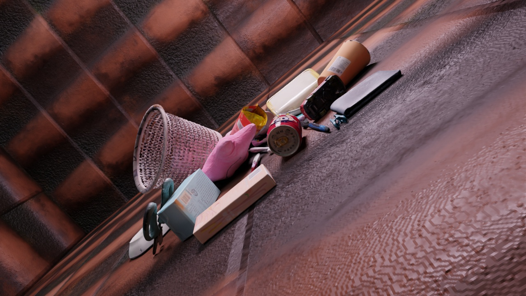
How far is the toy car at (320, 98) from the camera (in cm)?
80.9
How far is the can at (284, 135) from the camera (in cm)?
71.9
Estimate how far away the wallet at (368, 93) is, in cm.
68.0
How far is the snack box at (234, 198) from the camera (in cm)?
64.7
